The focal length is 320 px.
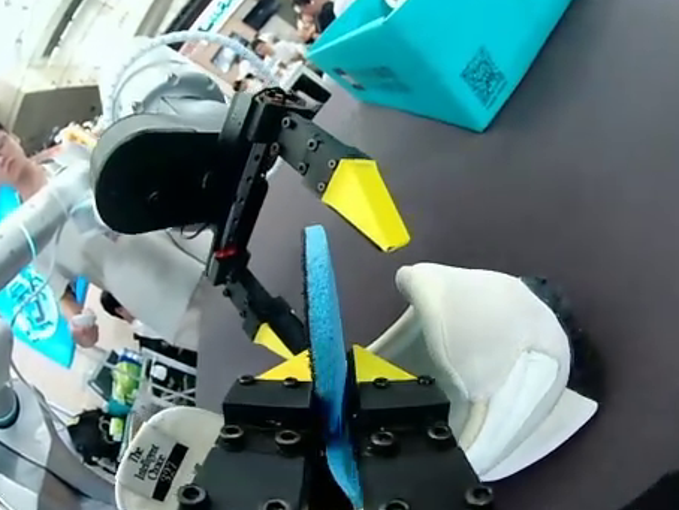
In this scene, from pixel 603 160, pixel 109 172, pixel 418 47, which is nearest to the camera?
pixel 109 172

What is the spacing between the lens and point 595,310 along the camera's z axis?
131 millimetres

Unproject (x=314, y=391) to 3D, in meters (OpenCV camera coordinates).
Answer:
(-0.007, 0.038, 0.081)

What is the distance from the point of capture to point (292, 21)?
15.996 ft

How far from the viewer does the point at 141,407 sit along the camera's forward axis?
1.561 m

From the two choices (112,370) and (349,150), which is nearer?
(349,150)

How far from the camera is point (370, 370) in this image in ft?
0.311

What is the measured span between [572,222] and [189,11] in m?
7.659

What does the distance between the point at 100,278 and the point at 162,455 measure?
0.951 metres

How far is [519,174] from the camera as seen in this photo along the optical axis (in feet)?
0.698

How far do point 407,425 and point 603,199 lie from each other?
0.187 meters

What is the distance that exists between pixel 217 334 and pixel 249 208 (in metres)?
0.488

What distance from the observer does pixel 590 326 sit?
131mm

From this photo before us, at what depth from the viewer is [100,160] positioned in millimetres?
117

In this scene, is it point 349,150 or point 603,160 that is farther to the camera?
point 603,160

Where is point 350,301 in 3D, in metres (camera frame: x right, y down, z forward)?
(0.011, 0.047, 0.315)

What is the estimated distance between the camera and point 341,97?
0.666m

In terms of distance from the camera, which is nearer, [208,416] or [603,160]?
[208,416]

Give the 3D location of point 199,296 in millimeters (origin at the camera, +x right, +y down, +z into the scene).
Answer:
(-428, 134, 898)

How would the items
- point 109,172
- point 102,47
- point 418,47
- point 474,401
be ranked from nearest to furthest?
point 474,401 < point 109,172 < point 418,47 < point 102,47

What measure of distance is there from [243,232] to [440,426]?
0.170 metres

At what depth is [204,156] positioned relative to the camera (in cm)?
16.0
